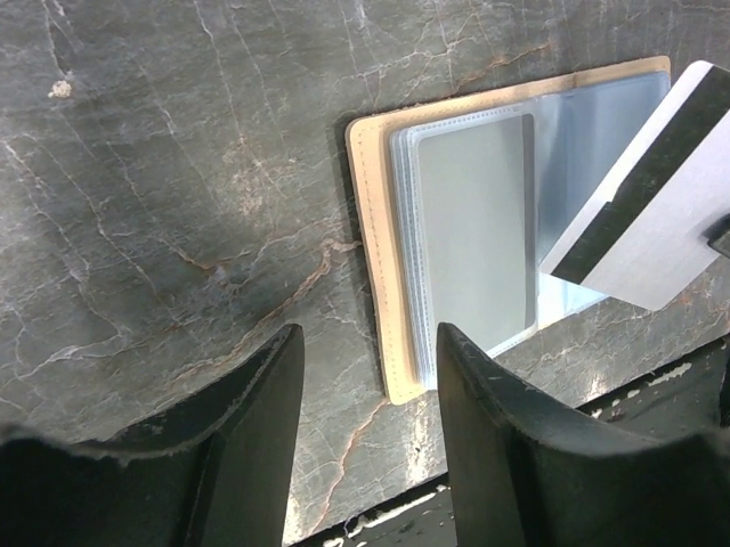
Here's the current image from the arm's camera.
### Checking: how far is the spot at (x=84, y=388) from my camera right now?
0.132 m

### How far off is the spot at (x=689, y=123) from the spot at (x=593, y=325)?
0.122 m

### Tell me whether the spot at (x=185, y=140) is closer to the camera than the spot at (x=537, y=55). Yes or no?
yes

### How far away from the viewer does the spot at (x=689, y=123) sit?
0.144 m

